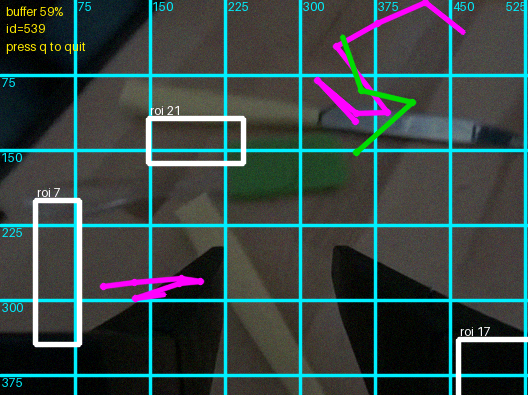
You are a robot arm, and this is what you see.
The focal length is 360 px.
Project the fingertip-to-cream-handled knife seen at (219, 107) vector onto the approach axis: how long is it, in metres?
0.105 m ahead.
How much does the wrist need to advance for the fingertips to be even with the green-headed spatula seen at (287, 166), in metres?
0.082 m.
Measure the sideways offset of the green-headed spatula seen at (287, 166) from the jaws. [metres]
About 0.012 m to the right, I think.
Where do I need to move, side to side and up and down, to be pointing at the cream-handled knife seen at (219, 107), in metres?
Move 0.024 m to the left and 0.035 m up.
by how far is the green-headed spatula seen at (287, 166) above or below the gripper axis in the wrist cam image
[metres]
Move 0.007 m up.
